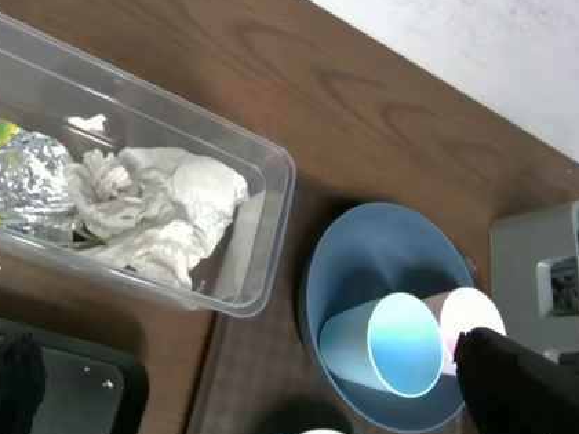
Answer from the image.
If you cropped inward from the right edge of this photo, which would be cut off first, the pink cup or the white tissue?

the pink cup

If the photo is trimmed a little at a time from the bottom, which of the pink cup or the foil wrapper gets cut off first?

the pink cup

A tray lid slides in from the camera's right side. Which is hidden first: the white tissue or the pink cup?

the pink cup

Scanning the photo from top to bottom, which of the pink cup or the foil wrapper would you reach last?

the pink cup

